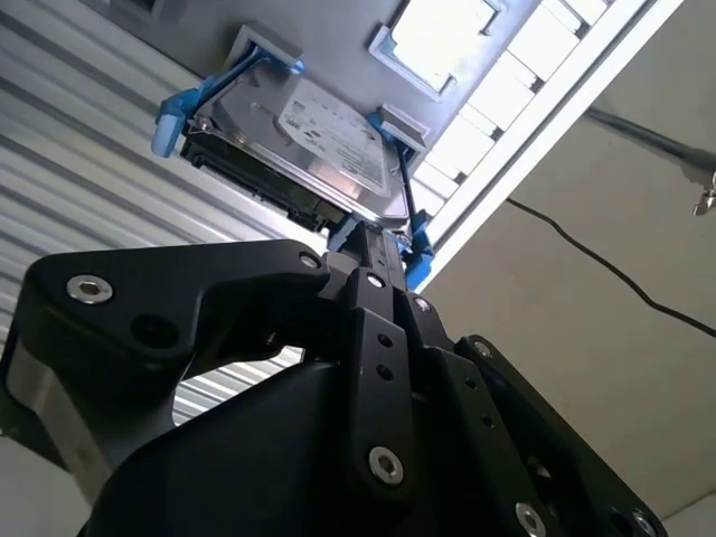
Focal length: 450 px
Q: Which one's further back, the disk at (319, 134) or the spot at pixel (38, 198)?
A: Probably the spot at pixel (38, 198).
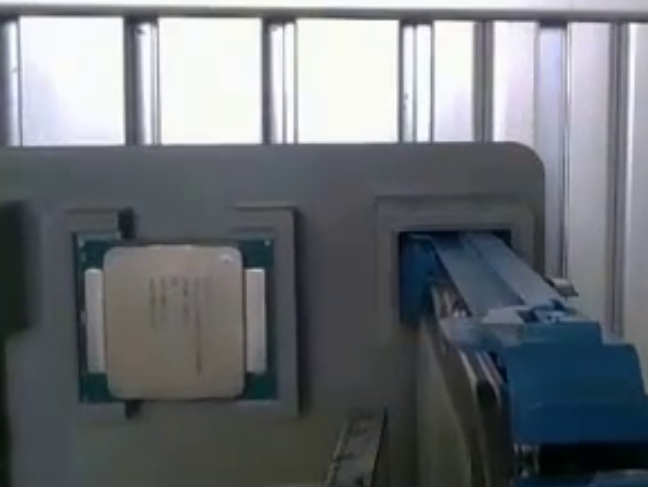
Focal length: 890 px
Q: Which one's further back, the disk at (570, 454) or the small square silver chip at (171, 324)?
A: Probably the small square silver chip.
